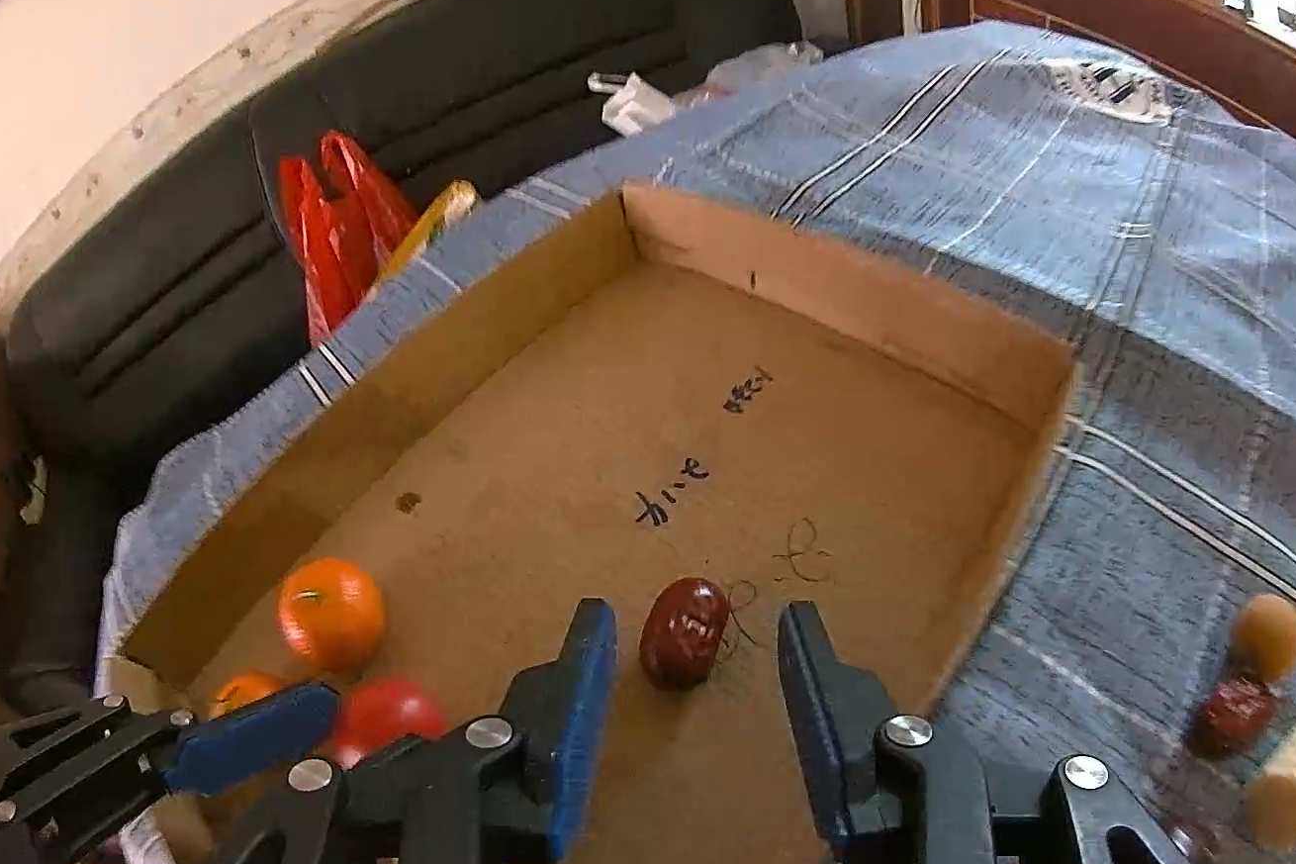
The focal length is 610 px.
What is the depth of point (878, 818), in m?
0.066
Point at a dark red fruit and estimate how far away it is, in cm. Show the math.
Position in the image: (689, 617)
Opposite edges: (664, 688), (700, 578)
Size in the image = sqrt((700 - 664)^2 + (688 - 578)^2) = 116 px
Physical size ≈ 3.0 cm
Distance from the camera = focal length * physical size / size in the image = 610 * 3.0 / 116 = 15.8 cm
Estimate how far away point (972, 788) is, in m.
0.063
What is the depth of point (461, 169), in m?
0.894
